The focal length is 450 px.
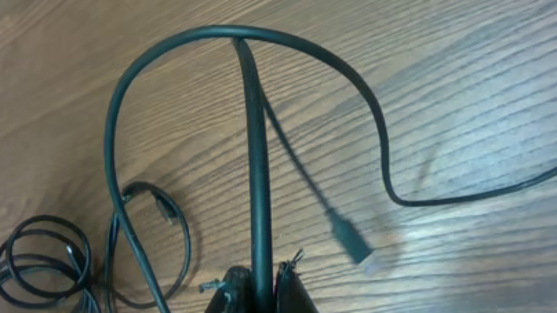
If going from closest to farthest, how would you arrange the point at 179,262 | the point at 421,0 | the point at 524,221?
the point at 524,221 < the point at 421,0 < the point at 179,262

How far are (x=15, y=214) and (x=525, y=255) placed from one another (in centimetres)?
50.6

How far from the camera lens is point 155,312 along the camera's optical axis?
0.41 metres

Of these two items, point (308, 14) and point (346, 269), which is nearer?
point (346, 269)

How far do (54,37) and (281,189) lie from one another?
1.159ft

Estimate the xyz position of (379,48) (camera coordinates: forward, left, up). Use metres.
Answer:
(0.347, -0.080, 0.085)

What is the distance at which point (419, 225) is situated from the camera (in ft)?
1.05

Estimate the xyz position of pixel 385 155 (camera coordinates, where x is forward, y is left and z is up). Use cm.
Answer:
(33.4, -7.9, 0.1)

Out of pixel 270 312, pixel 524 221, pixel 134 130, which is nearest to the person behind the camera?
pixel 270 312

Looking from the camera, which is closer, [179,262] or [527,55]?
[527,55]

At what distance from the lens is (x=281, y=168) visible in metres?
0.37

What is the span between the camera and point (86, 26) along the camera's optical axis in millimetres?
500

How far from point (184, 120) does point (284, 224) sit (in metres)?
0.14

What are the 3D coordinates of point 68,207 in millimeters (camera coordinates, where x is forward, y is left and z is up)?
(473, 222, -53)

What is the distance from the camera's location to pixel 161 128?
16.99 inches

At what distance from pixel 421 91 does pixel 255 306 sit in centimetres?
28.2

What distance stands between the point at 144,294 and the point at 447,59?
0.33m

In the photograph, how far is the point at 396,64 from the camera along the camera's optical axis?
1.115ft

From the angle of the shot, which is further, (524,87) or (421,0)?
(421,0)

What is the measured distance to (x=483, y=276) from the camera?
0.30 m

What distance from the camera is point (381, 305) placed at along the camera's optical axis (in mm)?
326

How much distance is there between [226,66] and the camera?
407mm

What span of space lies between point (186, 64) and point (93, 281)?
9.13 inches
